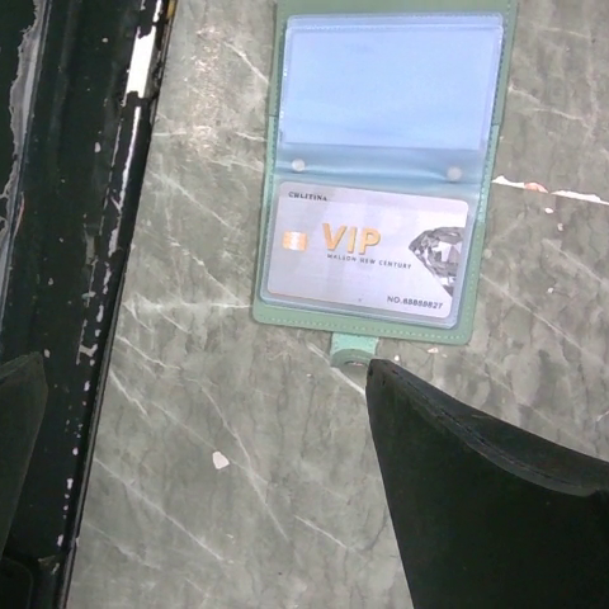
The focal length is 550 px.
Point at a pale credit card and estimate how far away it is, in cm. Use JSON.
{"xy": [368, 248], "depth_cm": 25.9}
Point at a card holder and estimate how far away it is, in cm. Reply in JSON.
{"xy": [386, 89], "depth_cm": 24.4}
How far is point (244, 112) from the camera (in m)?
0.273
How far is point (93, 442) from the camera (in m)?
0.319
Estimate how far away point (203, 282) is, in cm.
28.9
